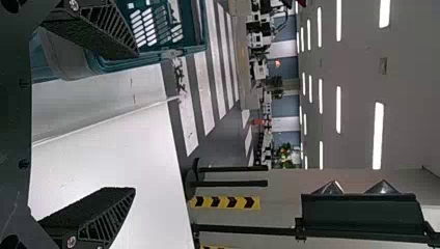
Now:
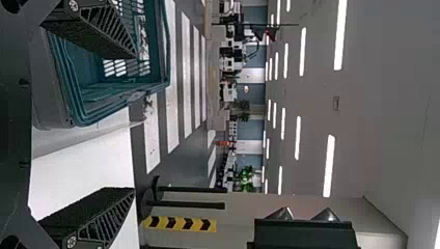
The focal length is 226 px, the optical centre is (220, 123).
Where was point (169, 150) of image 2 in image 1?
[206, 133]
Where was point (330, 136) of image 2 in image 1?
[378, 104]
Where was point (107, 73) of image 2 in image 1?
[137, 41]
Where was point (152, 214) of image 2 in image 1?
[196, 194]
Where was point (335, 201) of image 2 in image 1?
[388, 173]
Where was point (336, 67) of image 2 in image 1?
[382, 24]
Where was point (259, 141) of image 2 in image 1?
[296, 117]
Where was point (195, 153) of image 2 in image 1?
[231, 133]
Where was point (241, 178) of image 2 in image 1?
[279, 156]
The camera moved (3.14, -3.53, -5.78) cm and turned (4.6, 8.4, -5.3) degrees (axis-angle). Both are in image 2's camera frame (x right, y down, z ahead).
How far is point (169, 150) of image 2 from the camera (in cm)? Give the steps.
Same point in image 1: (206, 133)
Lens distortion: small
Without the rotation = (206, 133) rotated by (-4.6, -8.4, 5.3) degrees = (170, 149)
Disparity in x = 170 - 169 = 1 px, too small to triangulate
Depth ≈ 332.9 cm
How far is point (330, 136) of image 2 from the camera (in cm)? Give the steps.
Same point in image 1: (378, 104)
Lens distortion: small
Without the rotation = (378, 104) rotated by (-4.6, -8.4, 5.3) degrees = (333, 135)
Disparity in x = 333 - 330 = 3 px, too small to triangulate
Depth ≈ 404.5 cm
